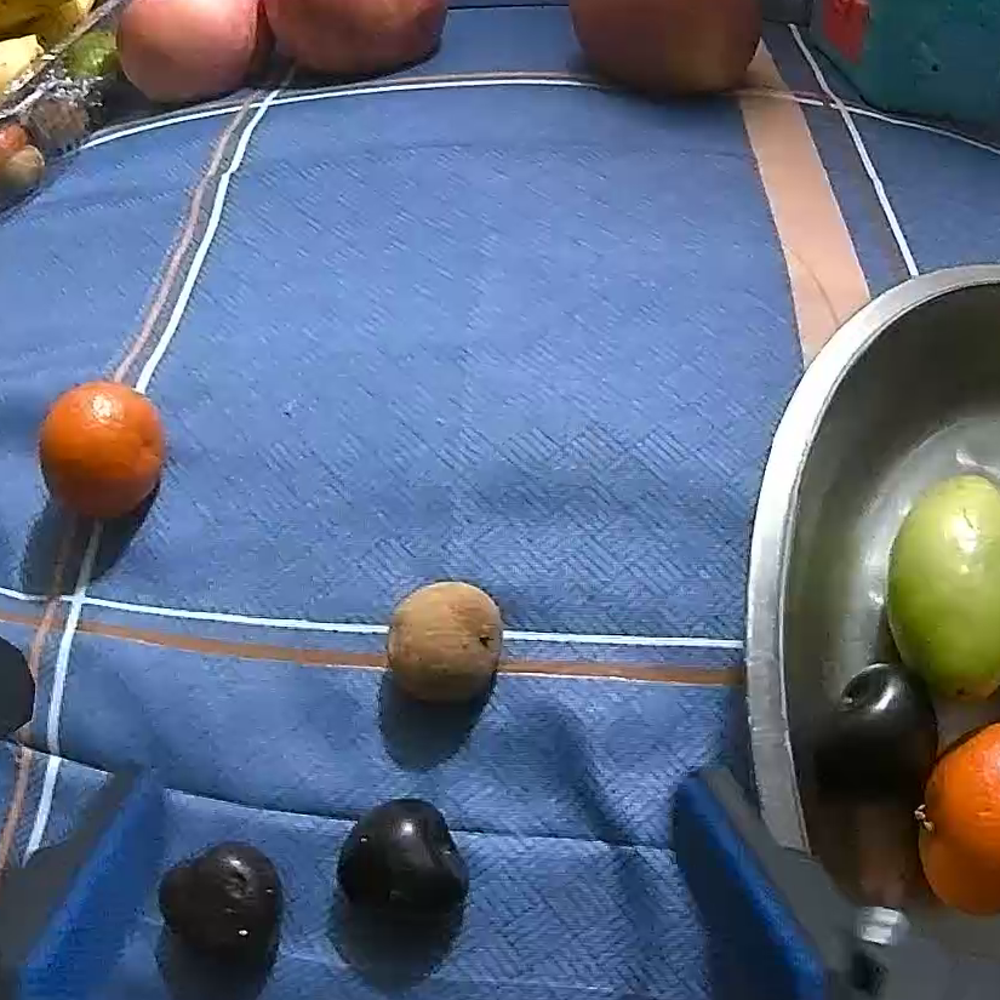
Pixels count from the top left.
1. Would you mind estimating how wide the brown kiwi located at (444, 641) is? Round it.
About 1 inch.
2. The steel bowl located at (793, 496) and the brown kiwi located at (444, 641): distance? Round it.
About 3 inches.
